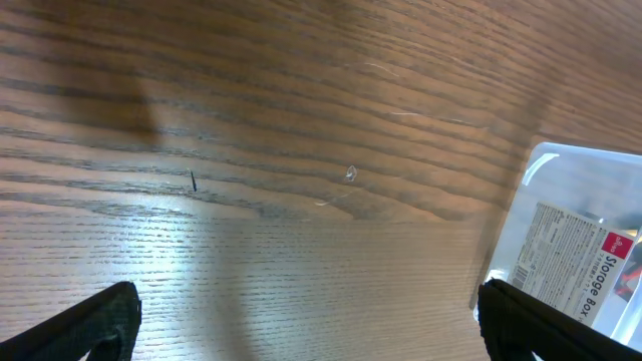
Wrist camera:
Operator: left or right of the gripper, the printed label at (574, 254)?
Robot: right
Operator: Depth reading at the printed label at (574, 254) in centimeters?
Robot: 20.9 cm
